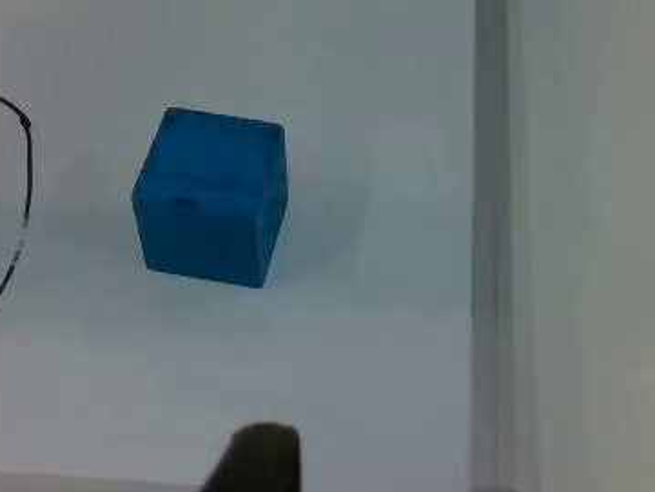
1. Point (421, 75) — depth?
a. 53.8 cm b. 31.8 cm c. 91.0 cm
a
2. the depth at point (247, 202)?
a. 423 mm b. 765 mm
a
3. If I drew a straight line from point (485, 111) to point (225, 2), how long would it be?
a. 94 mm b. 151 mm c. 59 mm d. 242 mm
b
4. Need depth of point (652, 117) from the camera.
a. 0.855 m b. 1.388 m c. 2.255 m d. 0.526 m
d
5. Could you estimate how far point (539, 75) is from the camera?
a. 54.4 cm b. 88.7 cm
a
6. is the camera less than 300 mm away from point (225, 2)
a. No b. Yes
a
